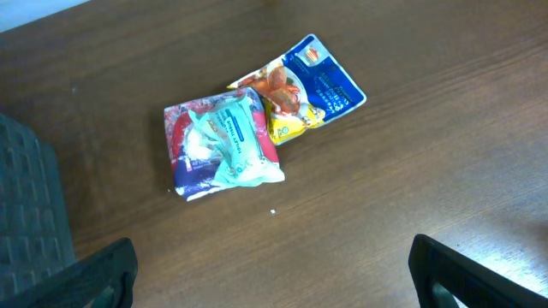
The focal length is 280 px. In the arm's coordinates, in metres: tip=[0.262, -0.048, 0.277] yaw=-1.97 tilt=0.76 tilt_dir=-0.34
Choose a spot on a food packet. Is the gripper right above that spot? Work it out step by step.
Food packet: at (305, 85)
Where the gripper would land: (285, 243)
Gap right in the picture ≈ 0.030 m
Gap up in the picture ≈ 0.224 m
Picture right, in the arm's axes = (cos(yaw), sin(yaw)) = (cos(-1.97), sin(-1.97)) = (-0.389, -0.921)
Picture up, in the arm's axes = (-sin(yaw), cos(yaw)) = (0.921, -0.389)
Move = gap right * picture right + gap up * picture up = 0.030 * (-0.389, -0.921) + 0.224 * (0.921, -0.389) = (0.195, -0.115) m
Target = tip + move = (0.262, -0.048) + (0.195, -0.115) = (0.457, -0.163) m
Length of the move = sqrt(0.195^2 + (-0.115)^2) = 0.226 m
Lined up (within 0.02 m)? 0.226 >= 0.02, so no
